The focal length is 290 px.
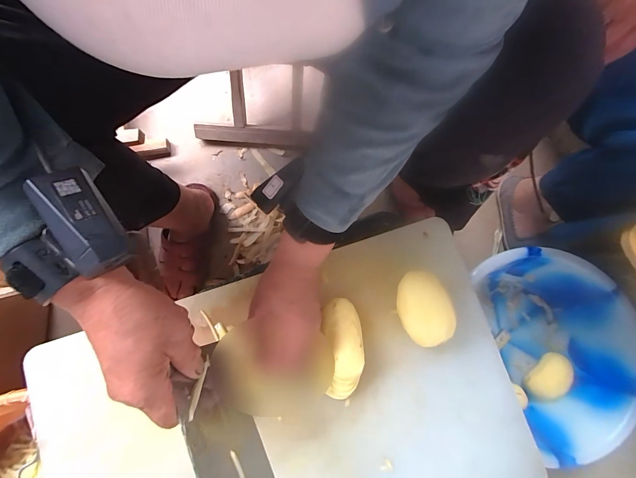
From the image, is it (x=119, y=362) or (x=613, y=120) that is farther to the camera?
(x=613, y=120)

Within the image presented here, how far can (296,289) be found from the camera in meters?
0.302

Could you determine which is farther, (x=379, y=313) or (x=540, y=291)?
(x=540, y=291)

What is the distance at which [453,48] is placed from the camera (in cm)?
18.9

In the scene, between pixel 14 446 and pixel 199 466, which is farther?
pixel 14 446

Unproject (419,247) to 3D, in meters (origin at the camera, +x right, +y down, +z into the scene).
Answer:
(0.138, 0.011, 0.397)

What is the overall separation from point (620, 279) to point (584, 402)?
0.244 meters

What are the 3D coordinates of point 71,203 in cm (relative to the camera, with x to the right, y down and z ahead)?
(-15.0, -2.1, 17.8)

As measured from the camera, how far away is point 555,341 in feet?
2.077

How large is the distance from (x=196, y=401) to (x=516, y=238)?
68.4 cm

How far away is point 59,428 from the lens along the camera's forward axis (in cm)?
33.8

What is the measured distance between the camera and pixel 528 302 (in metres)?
0.662

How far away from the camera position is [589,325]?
0.586 m

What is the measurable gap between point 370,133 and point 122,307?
0.232m

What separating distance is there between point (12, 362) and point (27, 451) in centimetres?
15.5

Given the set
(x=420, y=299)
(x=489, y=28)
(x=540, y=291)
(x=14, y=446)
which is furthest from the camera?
(x=540, y=291)

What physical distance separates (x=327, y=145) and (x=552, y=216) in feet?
2.076

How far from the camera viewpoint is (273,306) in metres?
0.298

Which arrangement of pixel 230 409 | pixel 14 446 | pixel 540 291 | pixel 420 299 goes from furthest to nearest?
1. pixel 540 291
2. pixel 14 446
3. pixel 420 299
4. pixel 230 409

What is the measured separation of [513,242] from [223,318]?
623 millimetres

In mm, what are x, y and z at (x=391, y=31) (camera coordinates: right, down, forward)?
(49, -139, 195)

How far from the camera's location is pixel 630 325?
0.528 m

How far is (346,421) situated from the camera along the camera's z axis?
368 millimetres
